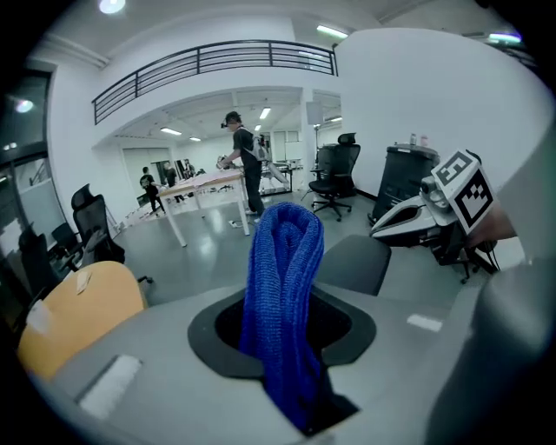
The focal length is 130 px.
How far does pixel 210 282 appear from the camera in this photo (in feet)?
3.450

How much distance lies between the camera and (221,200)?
10.830 feet

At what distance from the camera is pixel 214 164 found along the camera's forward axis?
5.438 m

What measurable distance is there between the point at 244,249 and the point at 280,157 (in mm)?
5215

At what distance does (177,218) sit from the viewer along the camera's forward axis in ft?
7.909

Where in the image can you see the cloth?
(282, 287)

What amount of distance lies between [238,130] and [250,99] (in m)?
2.185

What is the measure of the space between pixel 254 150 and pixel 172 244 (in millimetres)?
1757

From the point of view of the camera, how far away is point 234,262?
1.261 m

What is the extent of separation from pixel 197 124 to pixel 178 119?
3.528ft

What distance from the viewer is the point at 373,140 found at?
1927 mm

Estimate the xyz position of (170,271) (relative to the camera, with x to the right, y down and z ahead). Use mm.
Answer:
(-1211, 596, 1142)

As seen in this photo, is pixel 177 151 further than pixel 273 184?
Yes

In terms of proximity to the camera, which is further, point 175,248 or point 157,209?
point 157,209

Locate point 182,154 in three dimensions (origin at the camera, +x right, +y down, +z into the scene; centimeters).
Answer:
(-441.2, -290.2, 479.9)

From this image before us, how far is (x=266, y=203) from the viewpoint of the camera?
8.543 feet

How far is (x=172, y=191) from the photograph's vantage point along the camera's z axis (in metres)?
1.223

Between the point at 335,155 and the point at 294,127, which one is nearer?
the point at 335,155
